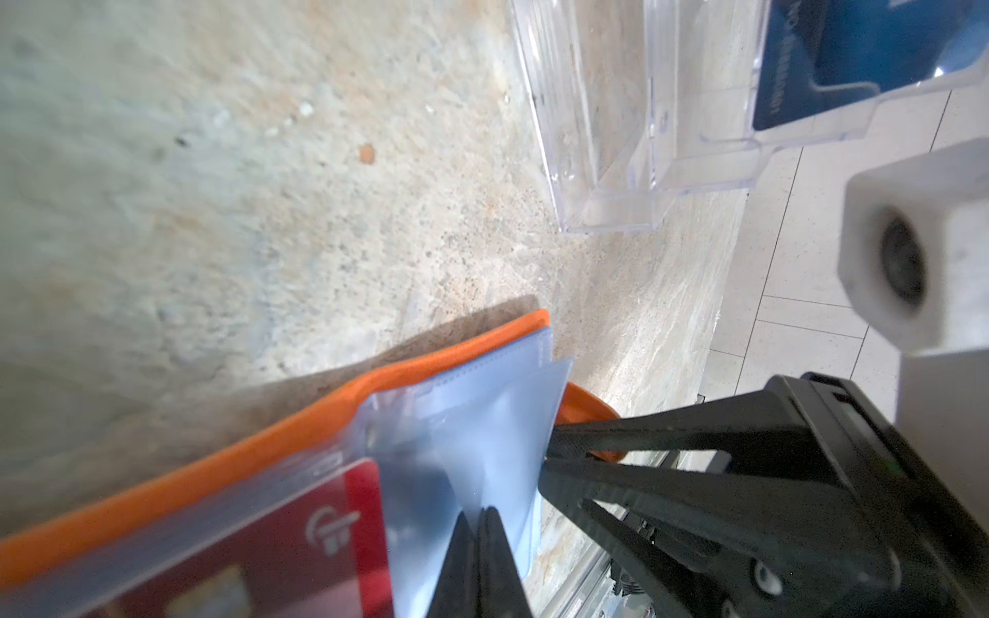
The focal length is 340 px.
(1) Numbering them 1 and 2 from the right in this photo, which gets number 1, the blue credit card at pixel (846,50) or the red credit card at pixel (304,563)?
Solution: the blue credit card
(2) Suppose a depth sensor read the blue credit card at pixel (846,50) as exactly as far away as the red credit card at pixel (304,563), and the reading for the red credit card at pixel (304,563) was accurate. Was the reading for the blue credit card at pixel (846,50) too low or too high?
Solution: too low
(3) Which direction, left or right in the image, do you nudge the red credit card at pixel (304,563) to move it farther from the blue credit card at pixel (846,50)?
Solution: left
(4) If the camera focused exactly on the red credit card at pixel (304,563), would the blue credit card at pixel (846,50) be blurred because it lies behind the focus or in front of the focus?
Solution: behind the focus
